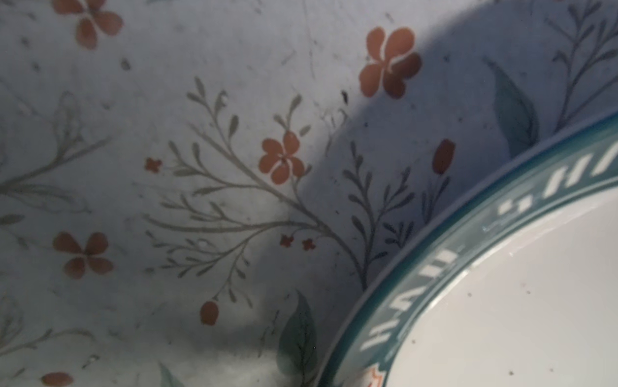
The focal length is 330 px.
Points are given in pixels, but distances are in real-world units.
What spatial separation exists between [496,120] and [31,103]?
0.118 meters

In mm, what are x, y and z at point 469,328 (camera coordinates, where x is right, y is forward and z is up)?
(52, 99, -40)

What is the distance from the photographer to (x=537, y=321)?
0.100m

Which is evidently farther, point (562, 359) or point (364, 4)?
point (562, 359)

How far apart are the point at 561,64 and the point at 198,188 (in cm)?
10.6

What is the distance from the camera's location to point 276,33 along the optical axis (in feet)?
0.275

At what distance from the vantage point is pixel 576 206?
0.086m

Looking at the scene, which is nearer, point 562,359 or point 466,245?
point 466,245

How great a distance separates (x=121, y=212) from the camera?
0.301 ft

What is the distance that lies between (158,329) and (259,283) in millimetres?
33

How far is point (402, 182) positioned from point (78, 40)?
84 millimetres

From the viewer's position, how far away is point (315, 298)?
0.105 m

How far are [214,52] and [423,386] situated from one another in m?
0.114

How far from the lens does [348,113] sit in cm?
9.0

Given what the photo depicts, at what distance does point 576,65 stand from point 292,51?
0.265 feet

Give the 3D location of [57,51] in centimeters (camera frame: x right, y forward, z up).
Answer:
(-5.4, 8.1, 2.8)

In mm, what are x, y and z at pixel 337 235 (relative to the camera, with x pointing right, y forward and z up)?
(9, 99, -12)

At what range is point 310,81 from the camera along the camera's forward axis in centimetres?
8.7

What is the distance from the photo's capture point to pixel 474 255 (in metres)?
0.087

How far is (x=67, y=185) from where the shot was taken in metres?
0.089
